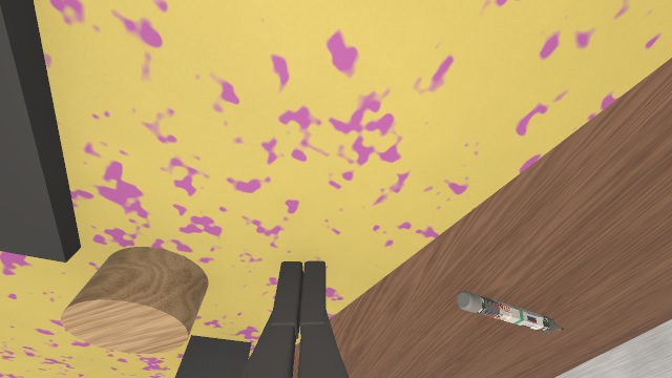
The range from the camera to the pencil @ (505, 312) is 13.7 cm.
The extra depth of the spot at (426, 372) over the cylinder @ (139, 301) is 12.1 cm.
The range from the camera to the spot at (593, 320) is 16.6 cm.
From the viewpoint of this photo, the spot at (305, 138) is 7.6 cm away.
